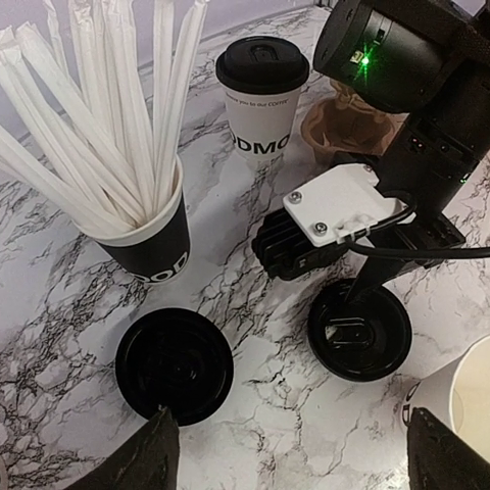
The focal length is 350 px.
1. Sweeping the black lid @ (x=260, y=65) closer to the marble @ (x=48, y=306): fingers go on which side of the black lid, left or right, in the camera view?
right
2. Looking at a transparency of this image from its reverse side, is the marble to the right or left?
right
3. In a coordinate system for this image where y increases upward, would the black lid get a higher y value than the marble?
yes
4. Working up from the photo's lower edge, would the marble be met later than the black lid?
no
